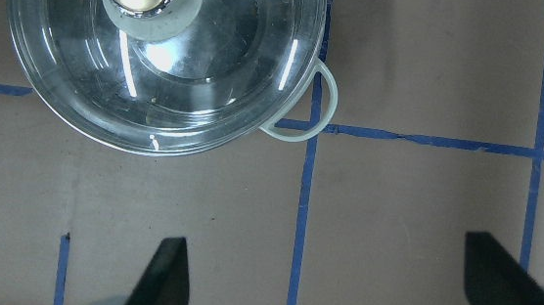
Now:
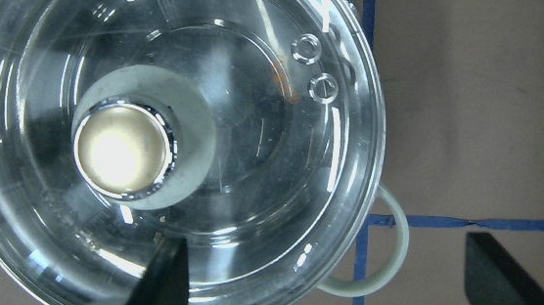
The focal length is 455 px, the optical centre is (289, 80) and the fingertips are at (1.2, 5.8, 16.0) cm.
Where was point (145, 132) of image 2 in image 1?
out of view
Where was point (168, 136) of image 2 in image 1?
out of view
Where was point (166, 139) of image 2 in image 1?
out of view
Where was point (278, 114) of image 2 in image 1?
[252, 20]
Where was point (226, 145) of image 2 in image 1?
[210, 42]
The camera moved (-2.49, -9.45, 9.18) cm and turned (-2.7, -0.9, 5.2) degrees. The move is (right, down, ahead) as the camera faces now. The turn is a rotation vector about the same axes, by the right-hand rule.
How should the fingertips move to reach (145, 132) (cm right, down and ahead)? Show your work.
In image 1: out of view, so can't triangulate
Depth ≈ 18.9 cm
Right of the camera = (x - centre x) · depth / focal length = (145 - 289) · 18.9 / 455 = -6.0 cm
Down from the camera = (y - centre y) · depth / focal length = (132 - 80) · 18.9 / 455 = 2.2 cm
From the fingertips = (right, down, depth) - fingertips = (-6.0, 2.2, 18.9) - (1.2, 5.8, 16.0) = (-7.2, -3.6, 2.9) cm
Would closing now pinch that exact spot? no
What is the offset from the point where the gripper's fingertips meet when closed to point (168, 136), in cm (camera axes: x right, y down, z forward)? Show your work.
In image 1: out of view, so can't triangulate
Depth ≈ 19.1 cm
Right of the camera = (x - centre x) · depth / focal length = (168 - 289) · 19.1 / 455 = -5.1 cm
Down from the camera = (y - centre y) · depth / focal length = (136 - 80) · 19.1 / 455 = 2.4 cm
From the fingertips = (right, down, depth) - fingertips = (-5.1, 2.4, 19.1) - (1.2, 5.8, 16.0) = (-6.3, -3.4, 3.1) cm
Would closing now pinch that exact spot? no
